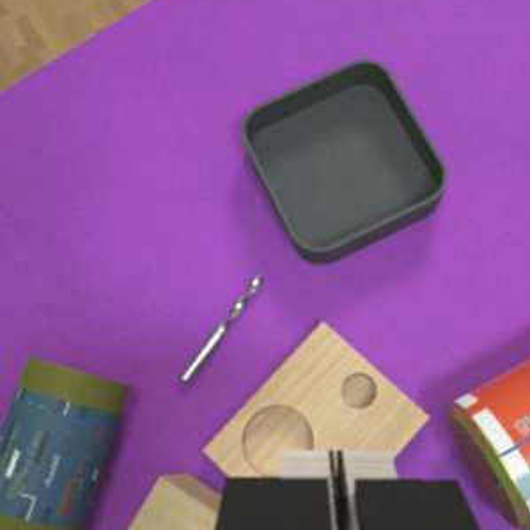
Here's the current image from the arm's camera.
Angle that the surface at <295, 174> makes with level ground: 0°
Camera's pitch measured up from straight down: 17°
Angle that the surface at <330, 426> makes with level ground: 0°
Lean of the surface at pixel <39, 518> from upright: 57°
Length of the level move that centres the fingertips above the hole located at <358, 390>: 4.0 centimeters
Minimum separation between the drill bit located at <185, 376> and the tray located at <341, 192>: 2.4 centimeters
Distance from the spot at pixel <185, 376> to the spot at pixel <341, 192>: 13.5 centimeters
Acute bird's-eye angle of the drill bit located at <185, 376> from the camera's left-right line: 54°
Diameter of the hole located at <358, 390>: 1.9 centimeters
